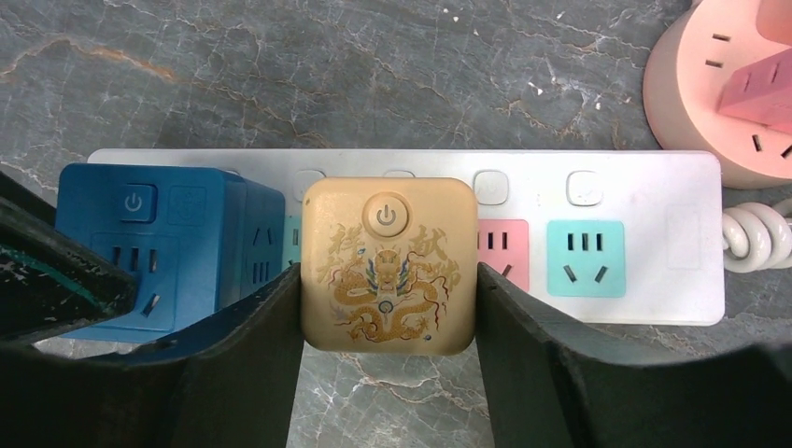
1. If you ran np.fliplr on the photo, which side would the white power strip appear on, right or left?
left
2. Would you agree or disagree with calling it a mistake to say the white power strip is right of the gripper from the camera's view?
disagree
